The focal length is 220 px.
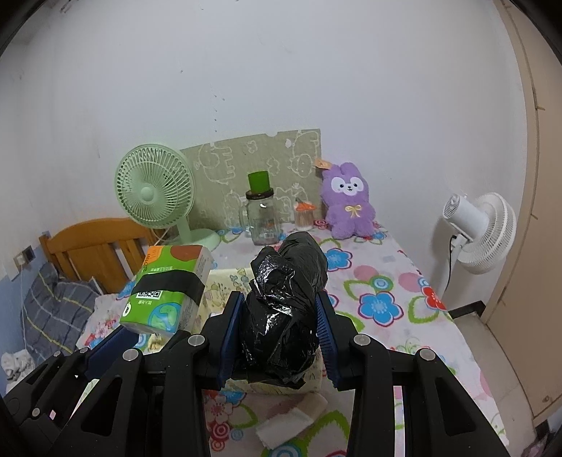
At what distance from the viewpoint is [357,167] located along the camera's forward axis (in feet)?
2.10

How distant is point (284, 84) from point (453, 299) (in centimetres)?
128.3

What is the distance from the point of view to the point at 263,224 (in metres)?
0.57

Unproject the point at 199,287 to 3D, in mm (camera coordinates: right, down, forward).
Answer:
(-56, 40, 142)

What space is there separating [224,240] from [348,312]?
0.43m

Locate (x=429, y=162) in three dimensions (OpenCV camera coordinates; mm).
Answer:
(507, -234, 618)

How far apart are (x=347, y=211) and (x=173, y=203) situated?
0.42 meters

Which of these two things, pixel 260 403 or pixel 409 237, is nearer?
pixel 260 403

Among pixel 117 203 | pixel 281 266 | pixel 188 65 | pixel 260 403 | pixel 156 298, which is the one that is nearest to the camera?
pixel 281 266

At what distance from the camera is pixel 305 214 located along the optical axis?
617 mm

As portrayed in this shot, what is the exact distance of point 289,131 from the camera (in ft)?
1.98

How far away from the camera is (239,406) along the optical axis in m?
0.21

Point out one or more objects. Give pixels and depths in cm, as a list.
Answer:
- crumpled black plastic bag (286, 305): 9.3 cm

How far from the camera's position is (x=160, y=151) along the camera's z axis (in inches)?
16.47

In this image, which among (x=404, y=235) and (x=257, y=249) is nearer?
(x=257, y=249)

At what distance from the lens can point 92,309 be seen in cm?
63.4

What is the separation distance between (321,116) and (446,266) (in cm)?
67.1

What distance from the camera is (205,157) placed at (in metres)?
0.63
